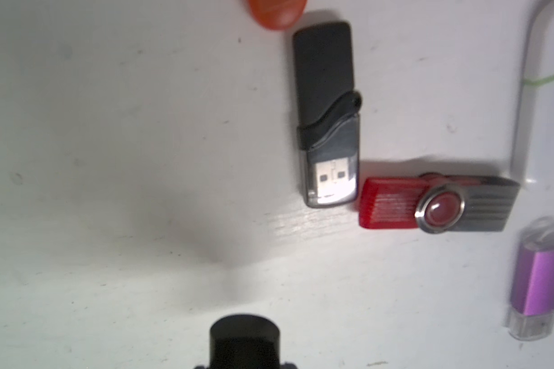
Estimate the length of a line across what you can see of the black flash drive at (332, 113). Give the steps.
Real span ≈ 1.9 cm
Endpoints: (298, 116), (358, 112)
Span in pixels = √((358 − 298)² + (116 − 112)²) = 60 px
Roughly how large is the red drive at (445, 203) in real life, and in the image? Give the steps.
Real span ≈ 5.4 cm
Endpoints: (359, 199), (512, 207)
Span in pixels = √((512 − 359)² + (207 − 199)²) = 153 px
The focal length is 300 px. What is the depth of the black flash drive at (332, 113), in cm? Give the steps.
Distance from the camera = focal length × real span ÷ span in pixels = 300 × 1.9 ÷ 60 = 9.5 cm
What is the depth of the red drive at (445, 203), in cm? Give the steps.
Distance from the camera = focal length × real span ÷ span in pixels = 300 × 5.4 ÷ 153 = 10.6 cm
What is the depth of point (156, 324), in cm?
13.5
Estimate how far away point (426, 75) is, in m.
0.099
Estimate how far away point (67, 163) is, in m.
0.106
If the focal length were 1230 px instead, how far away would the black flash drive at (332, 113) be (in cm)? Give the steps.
Distance from the camera = focal length × real span ÷ span in pixels = 1230 × 1.9 ÷ 60 = 39.0 cm
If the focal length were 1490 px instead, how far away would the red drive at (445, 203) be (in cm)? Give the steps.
Distance from the camera = focal length × real span ÷ span in pixels = 1490 × 5.4 ÷ 153 = 52.6 cm
